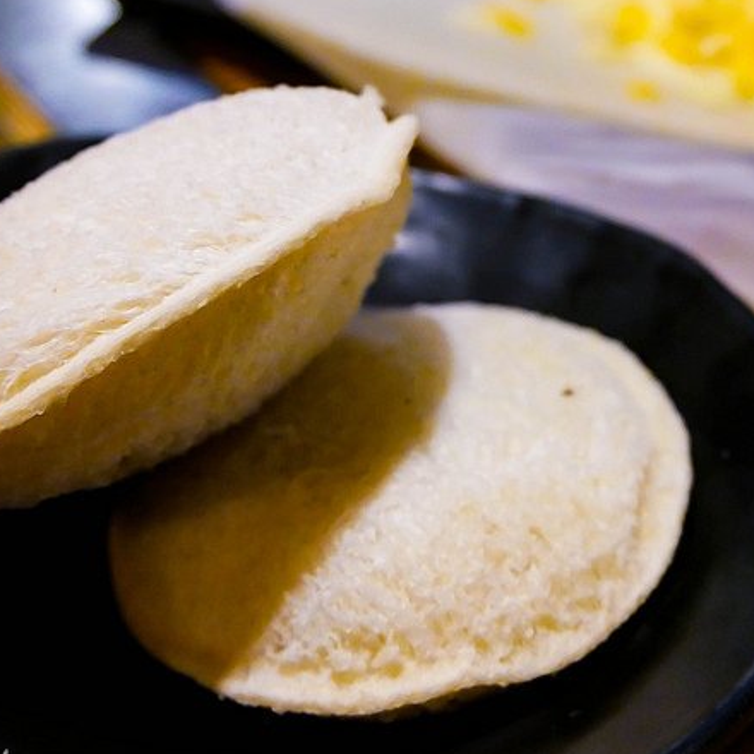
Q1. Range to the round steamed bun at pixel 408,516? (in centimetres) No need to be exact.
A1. 22 cm

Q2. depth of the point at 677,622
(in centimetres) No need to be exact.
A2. 22 cm

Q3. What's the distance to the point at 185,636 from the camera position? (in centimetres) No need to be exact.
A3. 22 cm

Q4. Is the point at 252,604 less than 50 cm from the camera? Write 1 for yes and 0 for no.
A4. 1

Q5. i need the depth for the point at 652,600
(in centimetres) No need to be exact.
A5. 22 cm

